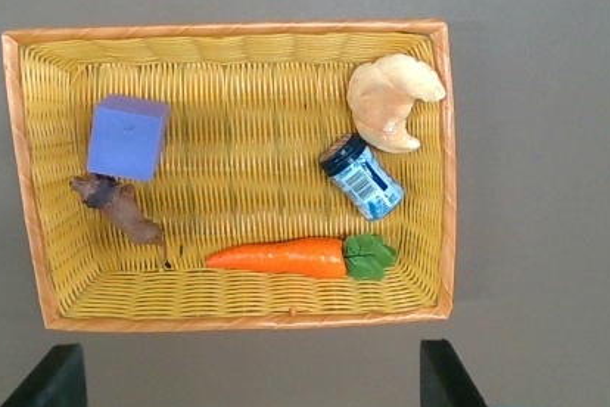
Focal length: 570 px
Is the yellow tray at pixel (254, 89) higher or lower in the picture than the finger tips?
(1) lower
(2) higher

2

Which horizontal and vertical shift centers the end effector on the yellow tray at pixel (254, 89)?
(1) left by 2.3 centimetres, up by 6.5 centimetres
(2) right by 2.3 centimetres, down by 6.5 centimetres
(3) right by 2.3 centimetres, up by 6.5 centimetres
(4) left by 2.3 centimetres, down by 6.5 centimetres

1

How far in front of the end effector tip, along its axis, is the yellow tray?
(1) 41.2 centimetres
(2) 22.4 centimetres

1

